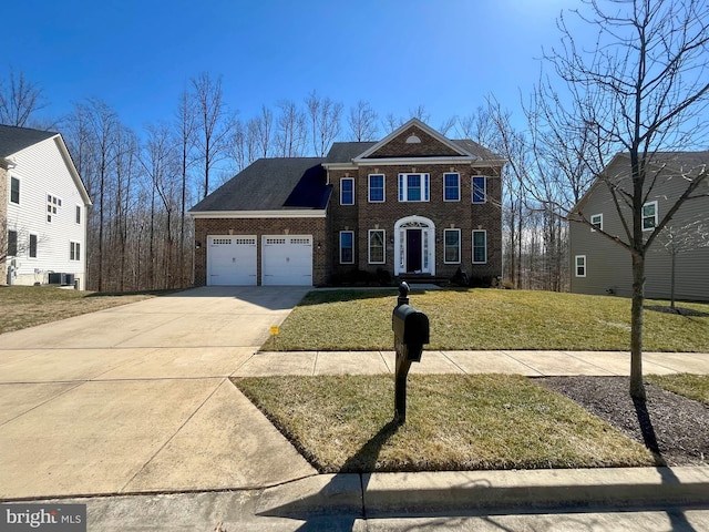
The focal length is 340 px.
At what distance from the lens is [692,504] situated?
8.34 feet

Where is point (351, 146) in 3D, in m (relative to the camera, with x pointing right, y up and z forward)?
(-0.17, 7.49, 21.53)

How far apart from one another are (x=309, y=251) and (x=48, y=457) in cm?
1501

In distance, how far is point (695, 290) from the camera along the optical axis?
16.3m

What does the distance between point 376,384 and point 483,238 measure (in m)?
16.3

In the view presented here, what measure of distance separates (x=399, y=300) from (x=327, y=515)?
1.85 m

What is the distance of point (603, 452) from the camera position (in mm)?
2932

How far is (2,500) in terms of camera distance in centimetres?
240

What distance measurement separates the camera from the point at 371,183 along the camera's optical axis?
61.2 feet

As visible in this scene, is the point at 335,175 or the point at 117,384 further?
the point at 335,175

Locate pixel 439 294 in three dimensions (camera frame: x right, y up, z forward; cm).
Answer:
(321, -107, 1295)

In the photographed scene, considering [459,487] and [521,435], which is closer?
[459,487]

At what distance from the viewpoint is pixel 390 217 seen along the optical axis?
1852 cm

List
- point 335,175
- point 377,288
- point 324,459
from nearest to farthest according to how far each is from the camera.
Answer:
1. point 324,459
2. point 377,288
3. point 335,175

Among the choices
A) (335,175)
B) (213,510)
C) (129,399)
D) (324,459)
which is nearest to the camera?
(213,510)

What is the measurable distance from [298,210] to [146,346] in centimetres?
1192

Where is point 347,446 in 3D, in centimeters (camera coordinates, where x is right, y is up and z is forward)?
(-6, -158, 300)

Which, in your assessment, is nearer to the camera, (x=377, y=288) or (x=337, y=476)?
(x=337, y=476)

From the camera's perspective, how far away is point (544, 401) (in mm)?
3996

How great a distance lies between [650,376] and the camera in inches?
201

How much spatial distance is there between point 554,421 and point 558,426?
0.10m

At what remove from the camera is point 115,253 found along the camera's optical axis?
30484mm

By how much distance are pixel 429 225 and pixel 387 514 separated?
16.9 metres
